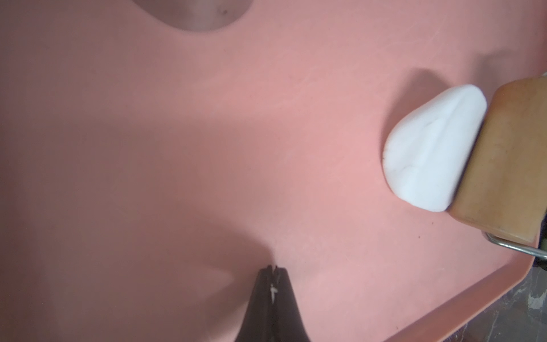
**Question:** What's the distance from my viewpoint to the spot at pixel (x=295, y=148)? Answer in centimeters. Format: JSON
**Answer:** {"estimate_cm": 9.6}

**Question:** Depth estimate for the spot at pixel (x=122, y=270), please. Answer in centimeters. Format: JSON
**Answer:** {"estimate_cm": 7.4}

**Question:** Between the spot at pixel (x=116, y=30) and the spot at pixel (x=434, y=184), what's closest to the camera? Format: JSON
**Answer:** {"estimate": "spot at pixel (x=116, y=30)"}

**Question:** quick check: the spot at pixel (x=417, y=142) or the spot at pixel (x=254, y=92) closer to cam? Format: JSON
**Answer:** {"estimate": "spot at pixel (x=254, y=92)"}

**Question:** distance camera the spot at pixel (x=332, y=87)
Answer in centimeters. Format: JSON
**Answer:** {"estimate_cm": 9.9}

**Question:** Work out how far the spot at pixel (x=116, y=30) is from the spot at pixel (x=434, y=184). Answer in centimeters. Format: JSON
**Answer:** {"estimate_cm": 17.8}

